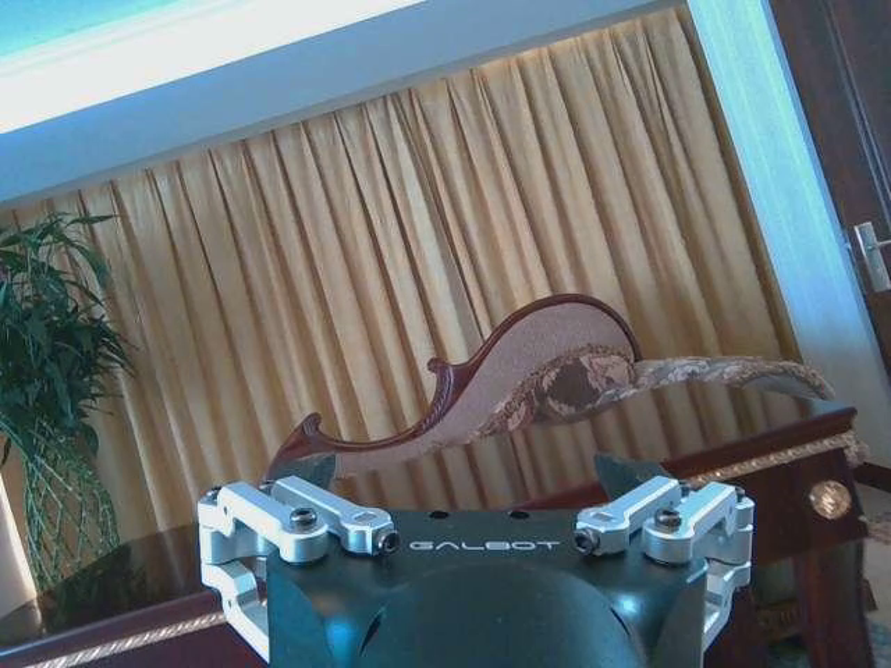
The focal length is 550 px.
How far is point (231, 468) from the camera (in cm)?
282.1
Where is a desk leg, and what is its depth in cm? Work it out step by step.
Position in the image: (827, 574)
Edge pixels: (801, 610), (862, 604)
Size in the image = sqrt((862 - 801)**2 + (610 - 604)**2) = 61 px
Actual size ~ 7.5 cm
Distance = focal length * actual size / size in the image = 550 * 7.5 / 61 = 67.6 cm
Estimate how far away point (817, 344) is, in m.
2.19
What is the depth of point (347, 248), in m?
2.80
